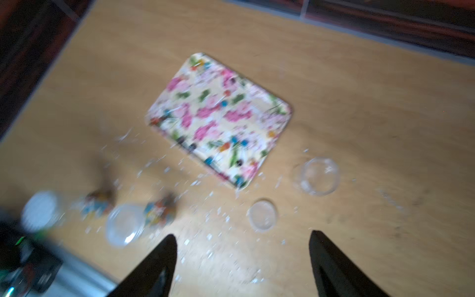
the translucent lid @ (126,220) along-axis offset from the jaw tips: 0.117 m
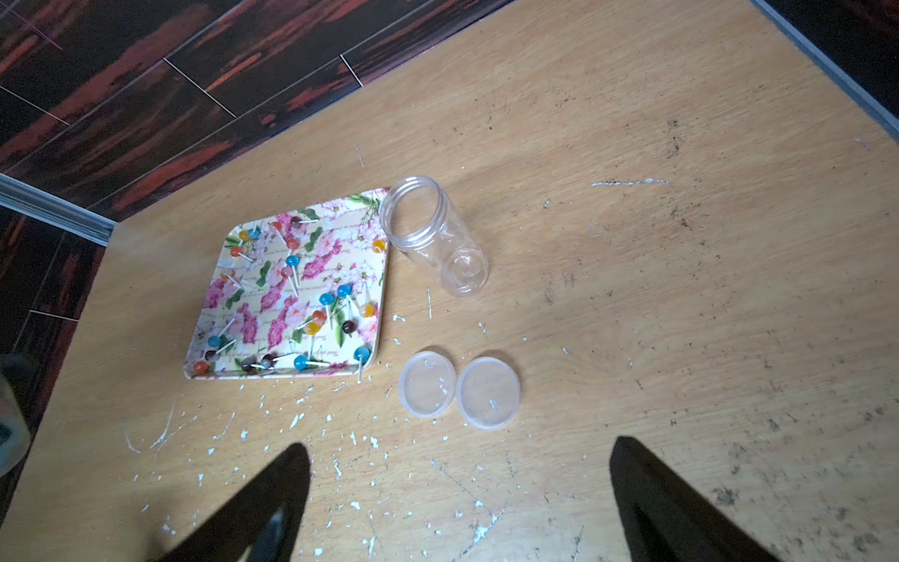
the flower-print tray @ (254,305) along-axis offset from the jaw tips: 0.296 m
